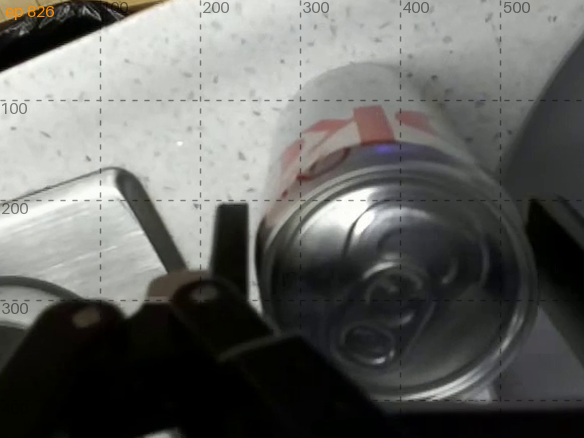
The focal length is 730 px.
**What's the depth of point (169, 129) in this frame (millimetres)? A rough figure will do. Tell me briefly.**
Maybe 240 mm.

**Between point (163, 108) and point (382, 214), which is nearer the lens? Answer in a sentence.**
The nearer one is point (382, 214).

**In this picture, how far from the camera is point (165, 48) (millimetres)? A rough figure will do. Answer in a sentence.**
The camera is 230 mm from point (165, 48).

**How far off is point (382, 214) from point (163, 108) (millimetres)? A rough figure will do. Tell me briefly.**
approx 117 mm

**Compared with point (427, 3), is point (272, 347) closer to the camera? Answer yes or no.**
Yes.

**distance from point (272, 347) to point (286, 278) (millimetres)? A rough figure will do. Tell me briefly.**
About 51 mm, straight-line.

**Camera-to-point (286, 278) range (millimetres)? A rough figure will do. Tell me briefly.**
149 mm, roughly.

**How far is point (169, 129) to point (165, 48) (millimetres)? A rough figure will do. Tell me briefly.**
Straight line: 27 mm.

